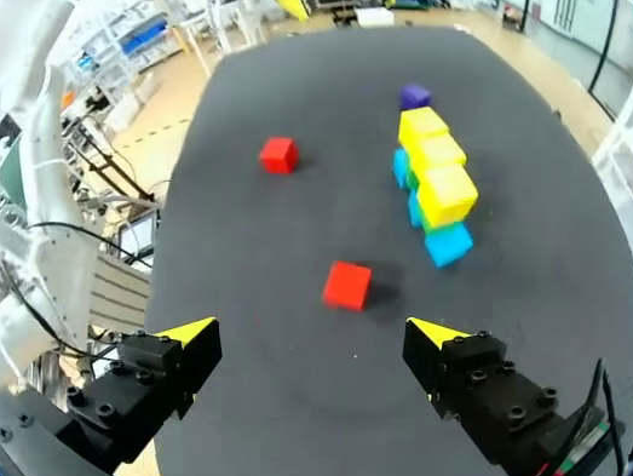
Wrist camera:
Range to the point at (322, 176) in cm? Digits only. 27.8
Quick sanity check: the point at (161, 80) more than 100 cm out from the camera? yes
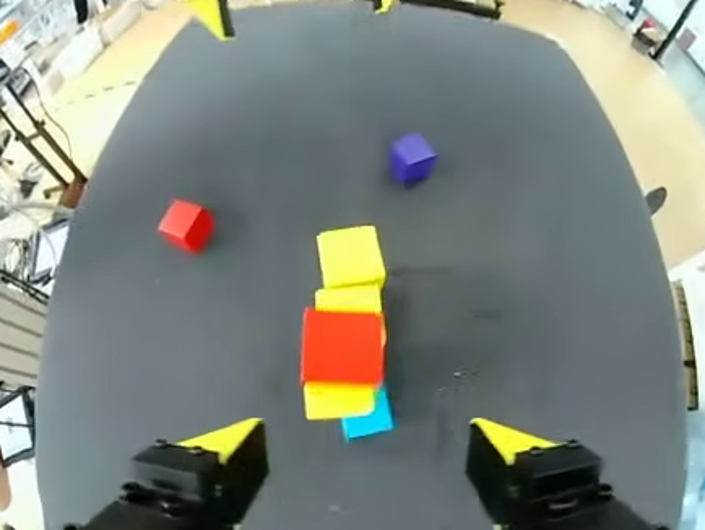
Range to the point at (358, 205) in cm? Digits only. 28.9
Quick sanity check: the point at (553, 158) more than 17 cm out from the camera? yes
